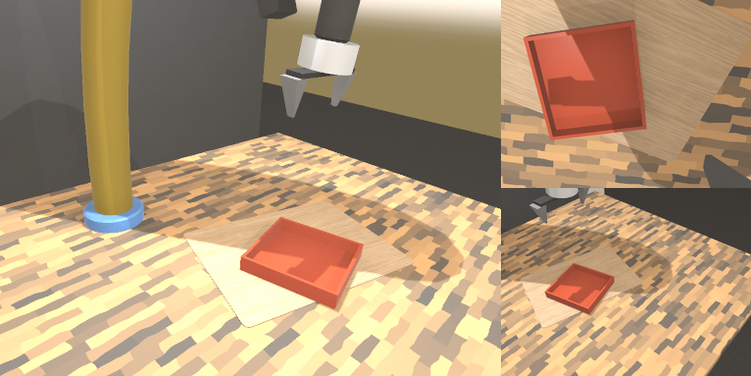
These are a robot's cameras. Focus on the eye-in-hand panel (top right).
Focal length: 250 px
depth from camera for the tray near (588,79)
31.8 cm.

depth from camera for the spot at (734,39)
30.7 cm.

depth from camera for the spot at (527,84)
32.1 cm.

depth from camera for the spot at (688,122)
34.6 cm.

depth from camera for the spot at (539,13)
29.0 cm.

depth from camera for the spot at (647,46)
30.8 cm.

